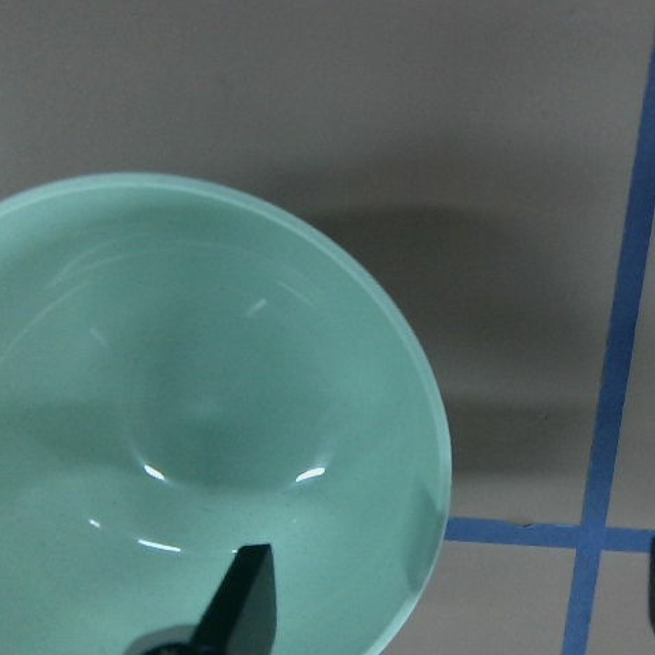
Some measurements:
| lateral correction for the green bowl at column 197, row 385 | left by 0.084 m |
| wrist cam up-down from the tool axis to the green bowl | up by 0.033 m |
